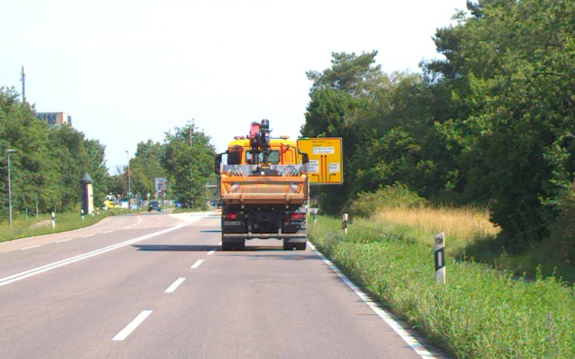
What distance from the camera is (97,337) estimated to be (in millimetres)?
23098

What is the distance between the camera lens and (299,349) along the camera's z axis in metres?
21.3

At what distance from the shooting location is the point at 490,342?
18938 mm

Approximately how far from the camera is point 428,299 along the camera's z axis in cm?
2685

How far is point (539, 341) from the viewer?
54.4 feet

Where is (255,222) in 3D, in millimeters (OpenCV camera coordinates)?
(-913, 1235, 61305)

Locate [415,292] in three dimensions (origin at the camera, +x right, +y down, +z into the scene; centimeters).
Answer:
(171, 149, 2856)

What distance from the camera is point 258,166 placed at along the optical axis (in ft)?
213

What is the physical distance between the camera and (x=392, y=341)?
2264cm

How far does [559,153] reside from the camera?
167 feet

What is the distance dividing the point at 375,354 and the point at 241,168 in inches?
1577

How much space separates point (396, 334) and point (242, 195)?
36986 millimetres

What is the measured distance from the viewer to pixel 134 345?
2181 centimetres

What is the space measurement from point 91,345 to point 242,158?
3875 centimetres

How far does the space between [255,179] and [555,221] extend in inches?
449

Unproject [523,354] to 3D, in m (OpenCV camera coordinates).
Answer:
(1.88, 1.39, 17.09)
